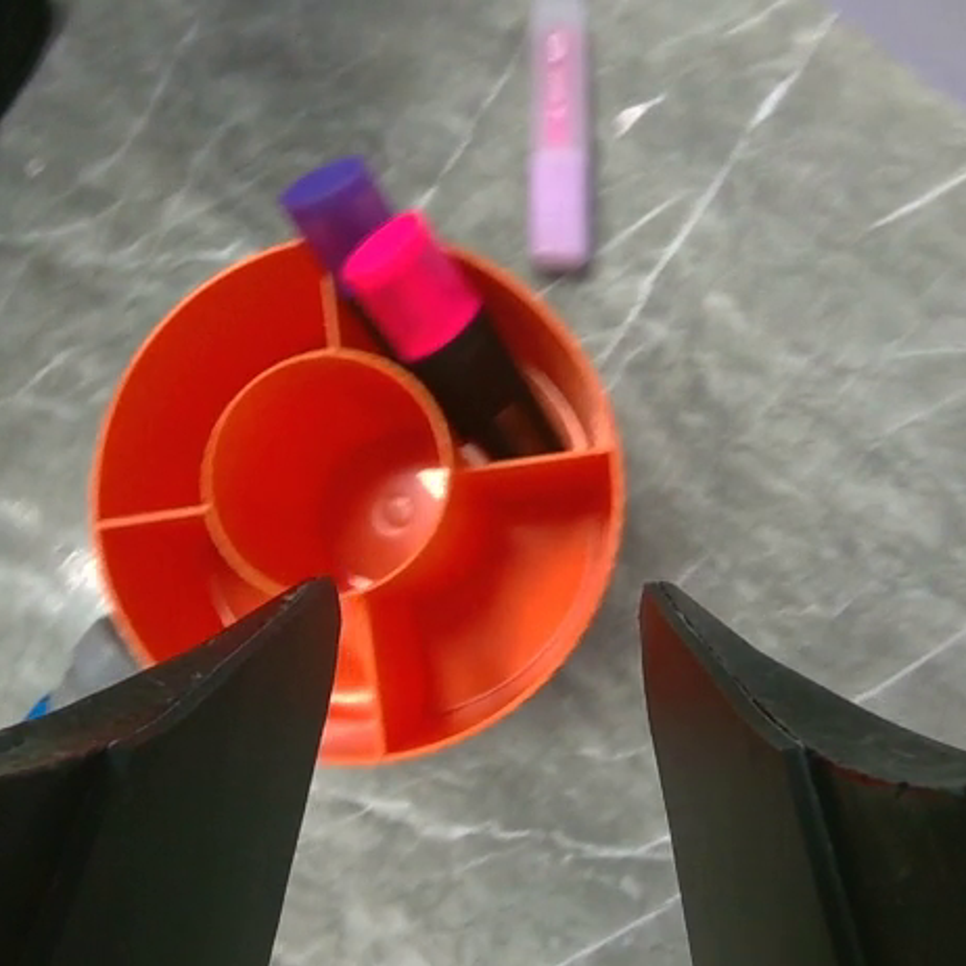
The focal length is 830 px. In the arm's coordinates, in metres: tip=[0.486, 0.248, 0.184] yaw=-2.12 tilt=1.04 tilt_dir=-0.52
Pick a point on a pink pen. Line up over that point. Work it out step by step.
Pink pen: at (561, 40)
Spot straight below the gripper: (522, 616)
Error right in the image ~ 0.016 m
Error up in the image ~ 0.231 m
Image right, in the arm's axes = (cos(yaw), sin(yaw)) = (cos(-2.12), sin(-2.12)) = (-0.522, -0.853)
Image up, in the arm's axes = (-sin(yaw), cos(yaw)) = (0.853, -0.522)
Move = error right * image right + error up * image up = 0.016 * (-0.522, -0.853) + 0.231 * (0.853, -0.522) = (0.189, -0.134) m
Goal = tip + move = (0.486, 0.248) + (0.189, -0.134) = (0.675, 0.114) m
Length of the move = sqrt(0.189**2 + (-0.134)**2) = 0.232 m
Lined up to begin with (within 0.02 m)? 0.232 >= 0.02, so no
